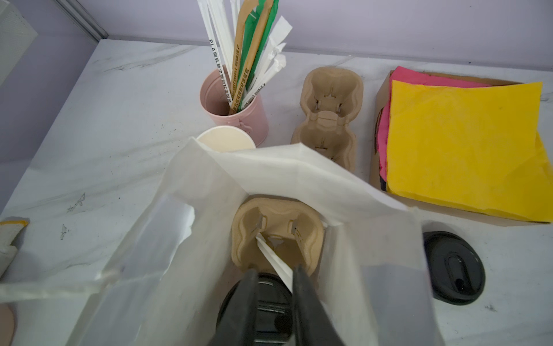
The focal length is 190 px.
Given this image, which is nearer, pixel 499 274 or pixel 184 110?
pixel 499 274

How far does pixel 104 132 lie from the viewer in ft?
1.471

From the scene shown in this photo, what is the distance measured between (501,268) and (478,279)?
0.067m

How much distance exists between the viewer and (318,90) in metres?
0.382

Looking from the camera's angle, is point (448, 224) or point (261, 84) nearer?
point (261, 84)

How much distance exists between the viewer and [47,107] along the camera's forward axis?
476 millimetres

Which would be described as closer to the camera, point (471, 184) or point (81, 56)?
point (471, 184)

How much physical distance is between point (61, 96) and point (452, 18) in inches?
34.92

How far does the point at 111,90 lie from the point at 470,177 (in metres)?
0.750

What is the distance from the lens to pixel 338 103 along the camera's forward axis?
38.0cm

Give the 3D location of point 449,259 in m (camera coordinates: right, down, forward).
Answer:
(0.244, 0.120, 0.269)

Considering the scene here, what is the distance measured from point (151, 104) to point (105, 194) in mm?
208

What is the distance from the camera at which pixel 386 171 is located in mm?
301

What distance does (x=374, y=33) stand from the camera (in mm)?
403

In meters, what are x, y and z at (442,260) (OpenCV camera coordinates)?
(0.233, 0.120, 0.267)

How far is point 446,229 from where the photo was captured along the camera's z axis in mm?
307

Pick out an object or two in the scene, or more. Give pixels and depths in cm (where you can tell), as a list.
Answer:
- spare carrier [327, 117]: 33.2 cm
- takeout coffee [269, 302]: 19.3 cm
- loose black lid [453, 270]: 26.5 cm
- white wrapped straw [274, 257]
- brown pulp cup carrier [278, 228]

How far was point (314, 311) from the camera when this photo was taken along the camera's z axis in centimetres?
6.6
